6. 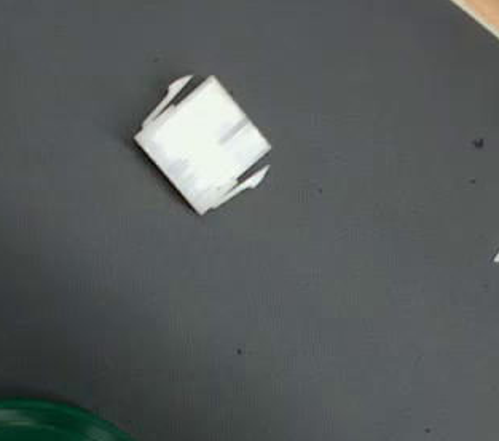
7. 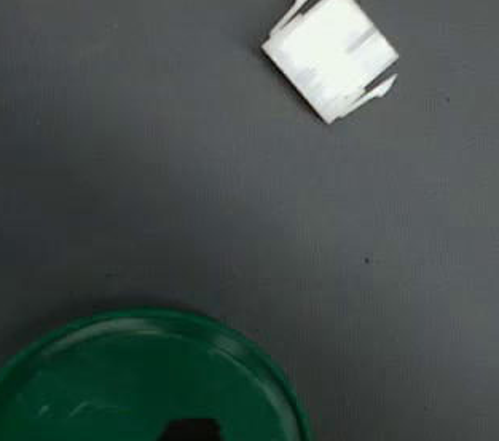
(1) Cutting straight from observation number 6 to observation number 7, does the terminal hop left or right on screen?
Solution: Right
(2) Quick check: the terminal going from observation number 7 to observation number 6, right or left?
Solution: Left
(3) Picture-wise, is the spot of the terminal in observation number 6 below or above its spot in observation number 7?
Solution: Below
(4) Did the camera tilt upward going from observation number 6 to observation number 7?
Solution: No
